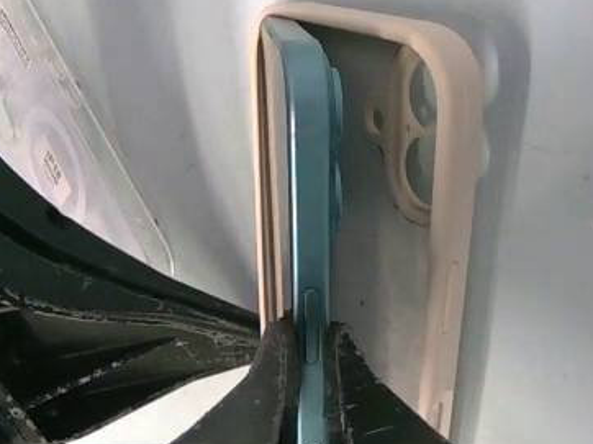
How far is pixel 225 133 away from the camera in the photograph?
213 millimetres

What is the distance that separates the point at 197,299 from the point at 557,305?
114mm

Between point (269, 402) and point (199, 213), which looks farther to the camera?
point (199, 213)

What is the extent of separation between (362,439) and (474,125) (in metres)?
0.081

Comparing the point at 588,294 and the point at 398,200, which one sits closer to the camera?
the point at 588,294

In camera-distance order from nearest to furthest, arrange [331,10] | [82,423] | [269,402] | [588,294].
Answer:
[269,402]
[588,294]
[331,10]
[82,423]

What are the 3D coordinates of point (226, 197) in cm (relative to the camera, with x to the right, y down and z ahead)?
(-2.4, -0.8, 22.2)

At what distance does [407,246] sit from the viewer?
170 mm

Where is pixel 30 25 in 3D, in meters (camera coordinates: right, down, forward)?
(-0.114, -0.084, 0.283)

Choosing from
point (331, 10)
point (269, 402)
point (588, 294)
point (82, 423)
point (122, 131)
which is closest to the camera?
point (269, 402)

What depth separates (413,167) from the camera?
16.0 centimetres

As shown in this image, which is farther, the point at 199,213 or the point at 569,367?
the point at 199,213

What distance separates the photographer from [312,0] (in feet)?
0.558

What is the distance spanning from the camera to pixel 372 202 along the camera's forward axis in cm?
17.4

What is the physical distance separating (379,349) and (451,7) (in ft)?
0.321

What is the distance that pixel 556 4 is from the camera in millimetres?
125

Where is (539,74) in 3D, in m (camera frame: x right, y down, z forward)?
(0.050, -0.030, 0.131)

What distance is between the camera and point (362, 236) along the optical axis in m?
0.181

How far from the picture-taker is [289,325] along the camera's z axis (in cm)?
13.6

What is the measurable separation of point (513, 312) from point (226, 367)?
0.107 m

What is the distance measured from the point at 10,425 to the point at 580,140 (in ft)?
0.583

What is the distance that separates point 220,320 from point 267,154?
58 millimetres

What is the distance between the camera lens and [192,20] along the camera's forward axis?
0.681ft
